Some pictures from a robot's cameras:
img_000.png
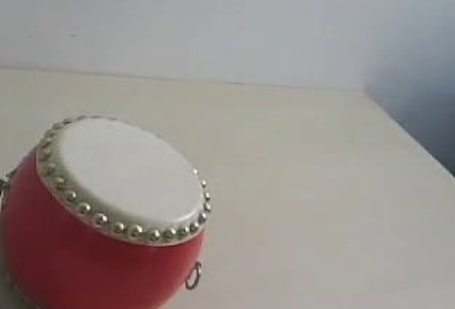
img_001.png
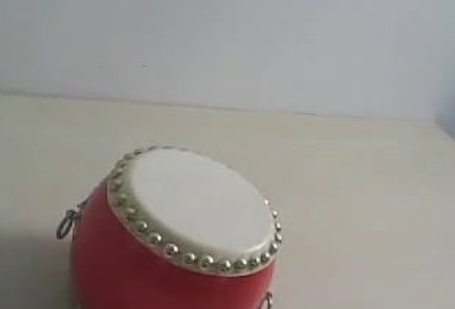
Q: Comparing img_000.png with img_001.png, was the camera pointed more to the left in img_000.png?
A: No
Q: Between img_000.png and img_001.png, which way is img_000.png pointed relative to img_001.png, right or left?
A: Right
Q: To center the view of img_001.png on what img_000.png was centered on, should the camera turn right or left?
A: Right
